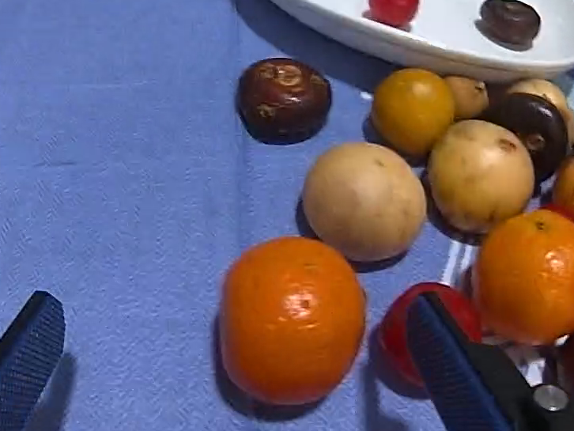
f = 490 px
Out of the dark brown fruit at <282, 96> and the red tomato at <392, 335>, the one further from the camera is the dark brown fruit.
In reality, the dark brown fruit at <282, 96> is 4.1 cm wide.
